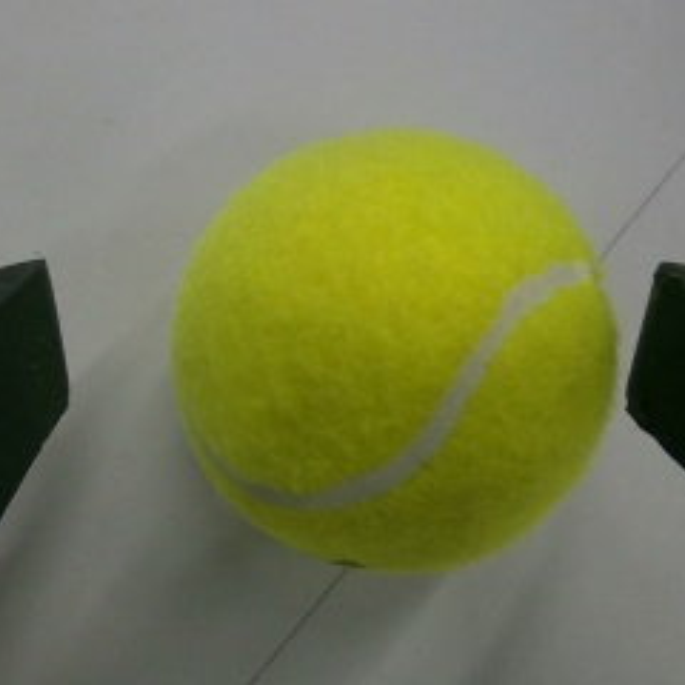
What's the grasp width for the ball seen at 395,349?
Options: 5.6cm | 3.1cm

5.6cm

